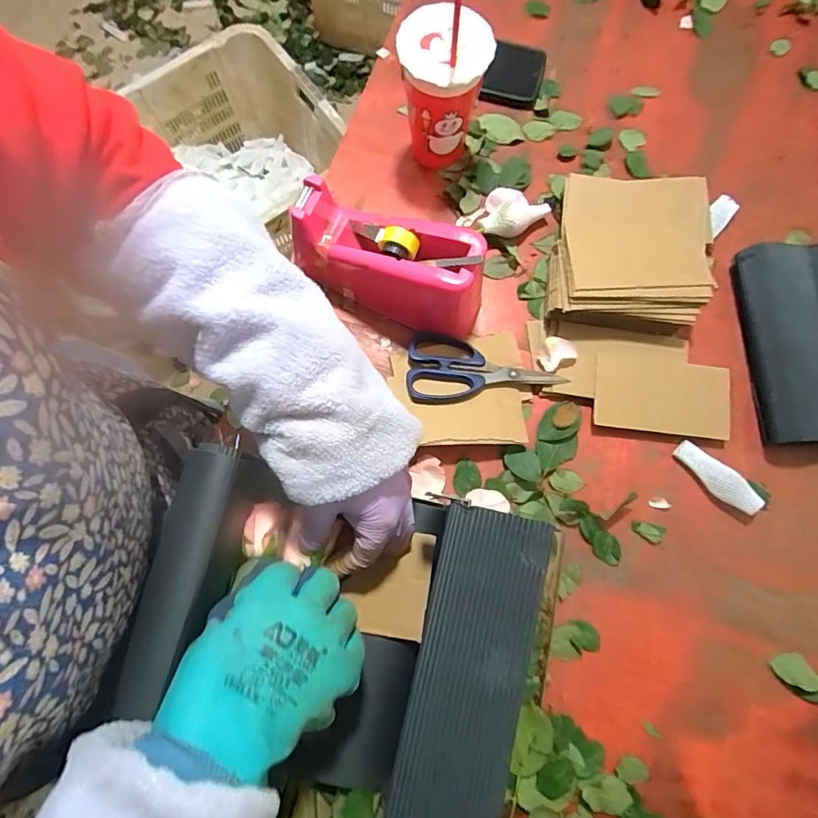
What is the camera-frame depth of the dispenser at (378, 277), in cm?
49.8
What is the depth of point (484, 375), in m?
0.502
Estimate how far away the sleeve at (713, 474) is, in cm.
49.6
